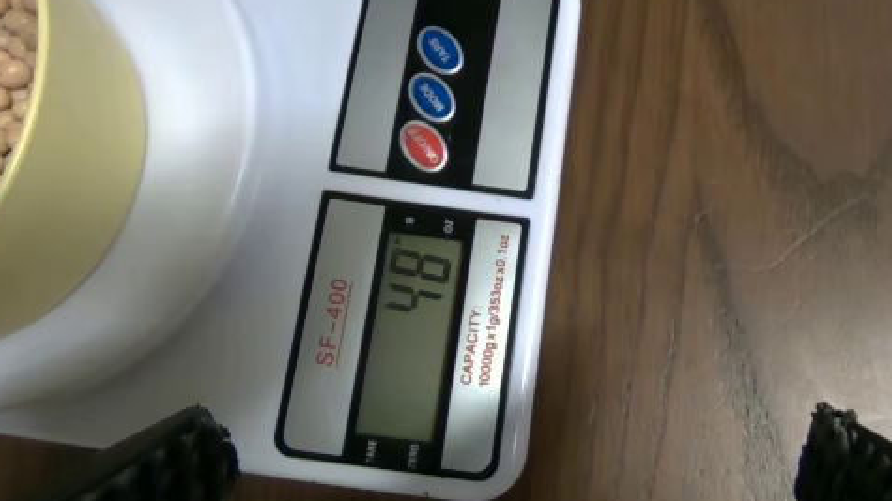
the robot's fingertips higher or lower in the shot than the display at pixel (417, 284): lower
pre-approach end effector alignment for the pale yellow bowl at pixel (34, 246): 91 mm left; 20 mm up
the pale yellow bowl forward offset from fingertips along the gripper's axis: 31 mm
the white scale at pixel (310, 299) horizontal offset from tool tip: 54 mm left
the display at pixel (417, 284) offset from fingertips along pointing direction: 67 mm
